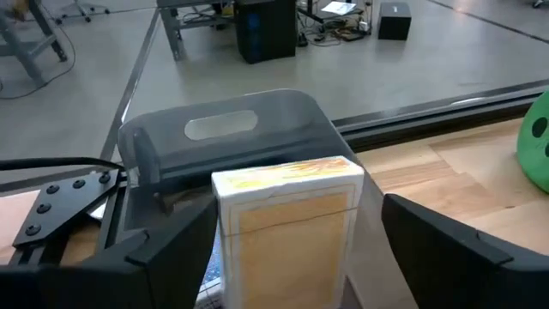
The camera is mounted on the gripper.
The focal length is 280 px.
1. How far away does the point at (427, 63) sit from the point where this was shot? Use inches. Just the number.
87.1
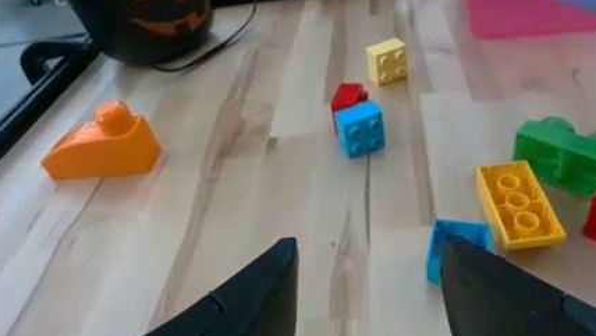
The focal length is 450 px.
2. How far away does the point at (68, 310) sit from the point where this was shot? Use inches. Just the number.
11.5
